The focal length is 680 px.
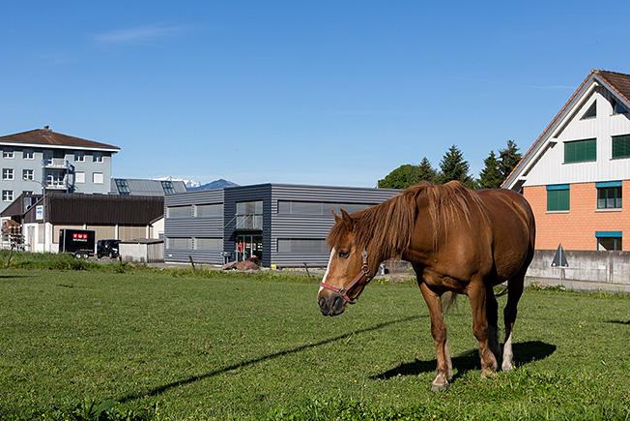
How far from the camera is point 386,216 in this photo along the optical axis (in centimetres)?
667

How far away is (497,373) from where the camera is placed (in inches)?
292

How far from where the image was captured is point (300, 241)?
60.7m

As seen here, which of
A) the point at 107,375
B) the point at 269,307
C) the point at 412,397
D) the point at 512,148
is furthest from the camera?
the point at 512,148

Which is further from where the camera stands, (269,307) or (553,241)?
(553,241)

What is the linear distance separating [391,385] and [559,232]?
3853 centimetres

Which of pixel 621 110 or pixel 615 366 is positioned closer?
pixel 615 366

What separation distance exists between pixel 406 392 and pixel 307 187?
179 ft

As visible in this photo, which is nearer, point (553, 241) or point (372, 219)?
point (372, 219)

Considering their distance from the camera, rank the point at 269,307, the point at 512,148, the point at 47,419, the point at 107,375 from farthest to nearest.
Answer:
1. the point at 512,148
2. the point at 269,307
3. the point at 107,375
4. the point at 47,419

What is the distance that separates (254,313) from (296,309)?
1602 millimetres

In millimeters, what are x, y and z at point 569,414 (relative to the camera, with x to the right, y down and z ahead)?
(1915, 1536, 5126)

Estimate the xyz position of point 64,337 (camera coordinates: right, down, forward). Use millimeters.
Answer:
(-4263, 2152, 11317)

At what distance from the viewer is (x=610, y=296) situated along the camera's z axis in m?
24.9

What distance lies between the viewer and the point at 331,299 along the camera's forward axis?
6.46 metres

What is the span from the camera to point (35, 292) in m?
21.6

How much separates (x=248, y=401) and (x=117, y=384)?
1.77 m

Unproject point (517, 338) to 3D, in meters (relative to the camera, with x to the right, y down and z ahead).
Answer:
(3.47, 2.19, 11.68)

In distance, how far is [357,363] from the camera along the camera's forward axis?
9.10 m

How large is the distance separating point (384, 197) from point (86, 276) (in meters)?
35.1

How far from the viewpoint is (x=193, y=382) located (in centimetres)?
766

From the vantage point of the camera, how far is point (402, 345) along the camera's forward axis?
10.6m

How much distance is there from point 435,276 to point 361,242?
0.89m
